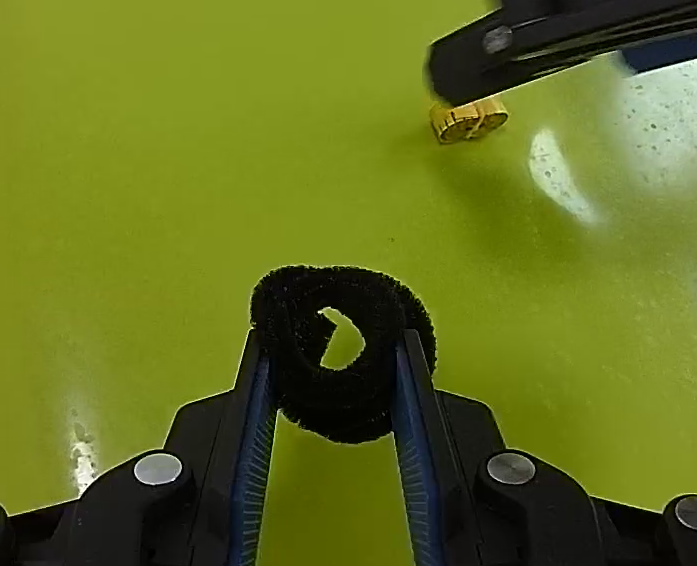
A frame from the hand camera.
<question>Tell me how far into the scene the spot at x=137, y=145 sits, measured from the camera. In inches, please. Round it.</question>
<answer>8</answer>
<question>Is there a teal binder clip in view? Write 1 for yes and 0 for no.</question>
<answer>0</answer>
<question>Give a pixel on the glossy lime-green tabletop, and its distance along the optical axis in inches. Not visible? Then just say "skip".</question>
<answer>x=167, y=26, 9 inches</answer>
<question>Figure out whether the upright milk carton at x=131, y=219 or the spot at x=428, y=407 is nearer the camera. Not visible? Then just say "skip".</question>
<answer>skip</answer>
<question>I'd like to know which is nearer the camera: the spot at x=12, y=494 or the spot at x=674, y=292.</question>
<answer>spot at x=12, y=494</answer>
